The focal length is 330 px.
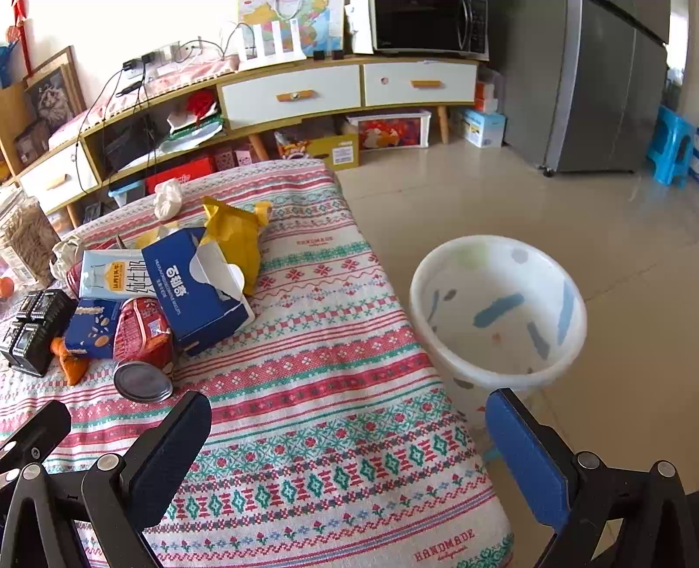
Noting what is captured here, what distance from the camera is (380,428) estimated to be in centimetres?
21.6

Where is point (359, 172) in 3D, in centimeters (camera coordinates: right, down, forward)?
(3.0, -44.0, 112.1)

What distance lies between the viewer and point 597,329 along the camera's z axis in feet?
2.033

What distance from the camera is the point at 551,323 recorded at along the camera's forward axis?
339mm

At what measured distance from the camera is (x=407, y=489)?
18.3 cm

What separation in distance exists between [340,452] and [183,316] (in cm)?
16.5

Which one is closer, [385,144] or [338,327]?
[338,327]

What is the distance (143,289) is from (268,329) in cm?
12.6

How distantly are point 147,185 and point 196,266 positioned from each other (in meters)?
1.056

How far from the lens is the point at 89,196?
0.942 metres

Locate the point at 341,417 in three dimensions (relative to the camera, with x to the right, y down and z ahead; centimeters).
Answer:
(-0.7, 8.6, 21.7)

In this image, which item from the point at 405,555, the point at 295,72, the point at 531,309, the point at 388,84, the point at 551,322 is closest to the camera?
the point at 405,555

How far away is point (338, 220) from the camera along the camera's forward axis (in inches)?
15.17

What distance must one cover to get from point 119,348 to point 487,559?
0.327 meters

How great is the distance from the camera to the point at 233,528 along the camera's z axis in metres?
0.161

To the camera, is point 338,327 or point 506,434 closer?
point 506,434

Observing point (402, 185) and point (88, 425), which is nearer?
point (88, 425)

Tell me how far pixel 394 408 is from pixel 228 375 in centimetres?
13.2

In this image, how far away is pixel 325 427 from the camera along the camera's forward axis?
0.212 meters

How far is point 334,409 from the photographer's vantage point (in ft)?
0.727

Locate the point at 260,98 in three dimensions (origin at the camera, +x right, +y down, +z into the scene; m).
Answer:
(-0.307, -0.661, 0.922)

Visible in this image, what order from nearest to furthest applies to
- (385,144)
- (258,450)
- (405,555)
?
(405,555) < (258,450) < (385,144)

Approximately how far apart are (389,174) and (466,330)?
805mm
